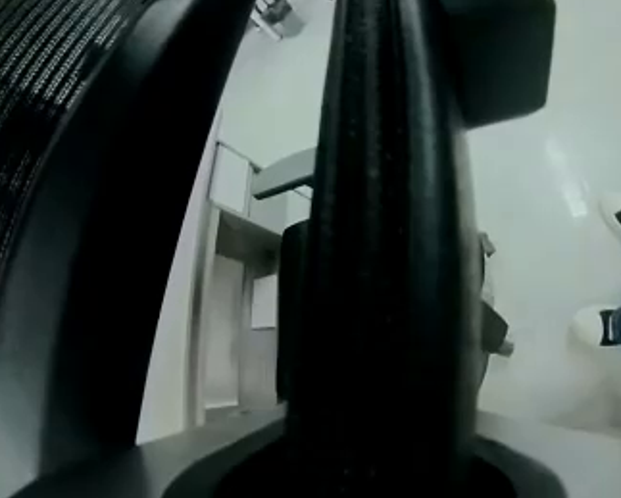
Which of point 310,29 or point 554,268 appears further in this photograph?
point 310,29

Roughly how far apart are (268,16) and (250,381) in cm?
276.0

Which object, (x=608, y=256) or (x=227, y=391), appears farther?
(x=227, y=391)

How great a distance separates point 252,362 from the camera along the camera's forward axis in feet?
3.46

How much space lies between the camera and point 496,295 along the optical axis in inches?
33.36

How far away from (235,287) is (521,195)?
1.15m

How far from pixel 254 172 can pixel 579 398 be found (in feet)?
4.22

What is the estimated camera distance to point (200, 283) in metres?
0.74

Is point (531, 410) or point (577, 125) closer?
point (531, 410)

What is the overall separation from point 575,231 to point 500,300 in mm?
352

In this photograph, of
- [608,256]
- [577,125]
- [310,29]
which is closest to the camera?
[608,256]

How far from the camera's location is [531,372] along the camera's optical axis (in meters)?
0.71

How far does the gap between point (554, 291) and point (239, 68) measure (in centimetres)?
328.4

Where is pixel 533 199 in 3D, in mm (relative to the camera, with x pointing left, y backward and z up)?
(-781, -844, 184)

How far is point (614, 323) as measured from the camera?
0.57 metres

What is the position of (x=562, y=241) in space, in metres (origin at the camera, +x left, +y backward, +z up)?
(-0.824, -0.750, 0.031)

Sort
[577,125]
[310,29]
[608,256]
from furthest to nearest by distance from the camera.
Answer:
[310,29] → [577,125] → [608,256]

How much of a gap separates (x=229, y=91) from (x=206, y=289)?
263.8cm

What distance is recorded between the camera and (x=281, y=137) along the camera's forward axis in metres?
1.87

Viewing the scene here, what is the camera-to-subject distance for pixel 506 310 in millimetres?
815

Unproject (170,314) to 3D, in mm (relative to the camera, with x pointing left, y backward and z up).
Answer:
(370, -726, -168)

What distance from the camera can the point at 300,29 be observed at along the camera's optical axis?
2243mm

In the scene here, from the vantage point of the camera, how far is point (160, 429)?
24.95 inches
